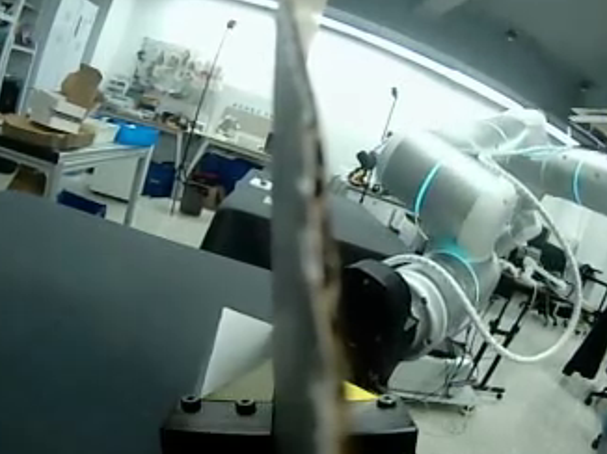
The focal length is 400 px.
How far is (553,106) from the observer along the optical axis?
14.621ft

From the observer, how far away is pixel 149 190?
3825 mm

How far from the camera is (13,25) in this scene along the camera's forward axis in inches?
88.07

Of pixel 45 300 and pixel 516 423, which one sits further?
pixel 516 423

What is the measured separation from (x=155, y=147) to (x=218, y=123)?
0.817 m

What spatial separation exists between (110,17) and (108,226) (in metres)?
4.179

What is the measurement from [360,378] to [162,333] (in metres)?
0.238

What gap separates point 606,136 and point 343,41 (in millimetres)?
3713

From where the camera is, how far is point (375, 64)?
181.92 inches

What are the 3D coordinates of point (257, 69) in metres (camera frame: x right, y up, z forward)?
(-0.546, 1.928, 4.507)

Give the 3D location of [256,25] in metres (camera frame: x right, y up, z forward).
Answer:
(-0.571, 2.516, 4.393)

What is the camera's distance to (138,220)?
302.6cm

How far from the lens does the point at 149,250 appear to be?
0.640m

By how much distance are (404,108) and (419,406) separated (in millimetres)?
3954

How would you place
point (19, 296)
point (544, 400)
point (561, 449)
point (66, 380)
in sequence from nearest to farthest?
1. point (66, 380)
2. point (19, 296)
3. point (561, 449)
4. point (544, 400)

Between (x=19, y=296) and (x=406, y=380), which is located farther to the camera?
(x=406, y=380)

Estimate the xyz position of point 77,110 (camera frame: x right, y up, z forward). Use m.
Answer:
(-0.850, 0.442, 1.256)

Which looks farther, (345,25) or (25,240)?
(345,25)

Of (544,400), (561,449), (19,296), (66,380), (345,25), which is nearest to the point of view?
(66,380)

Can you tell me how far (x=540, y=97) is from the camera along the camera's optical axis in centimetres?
441.5

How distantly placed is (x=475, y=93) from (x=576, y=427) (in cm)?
443.1

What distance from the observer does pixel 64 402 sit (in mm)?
259

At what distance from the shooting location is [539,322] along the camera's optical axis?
4049 millimetres
